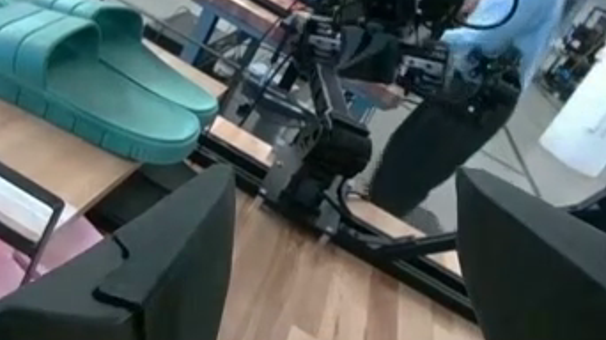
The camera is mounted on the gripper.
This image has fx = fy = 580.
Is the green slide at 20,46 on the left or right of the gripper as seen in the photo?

left

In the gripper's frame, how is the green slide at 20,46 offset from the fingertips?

24.1 cm left; 6.7 cm down; 35.3 cm forward

